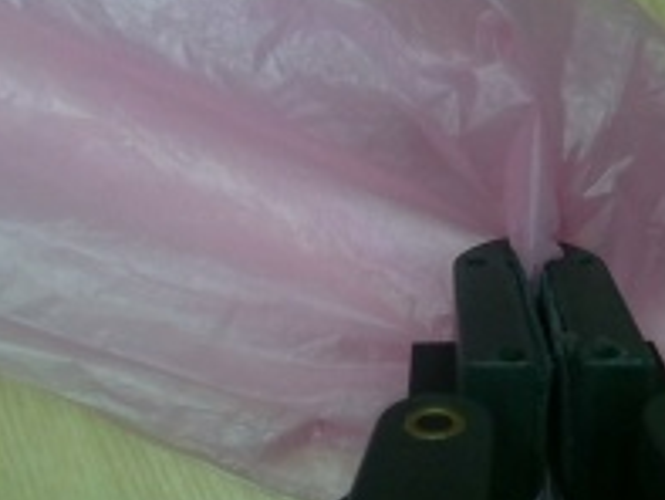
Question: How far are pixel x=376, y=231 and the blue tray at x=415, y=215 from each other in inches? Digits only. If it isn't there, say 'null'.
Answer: null

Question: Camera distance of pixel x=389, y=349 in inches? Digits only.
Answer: 3.7

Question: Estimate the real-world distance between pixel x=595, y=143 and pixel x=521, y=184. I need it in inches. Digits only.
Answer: 0.5

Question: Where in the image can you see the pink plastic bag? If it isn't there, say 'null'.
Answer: x=254, y=160

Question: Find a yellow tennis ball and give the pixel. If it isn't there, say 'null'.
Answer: null

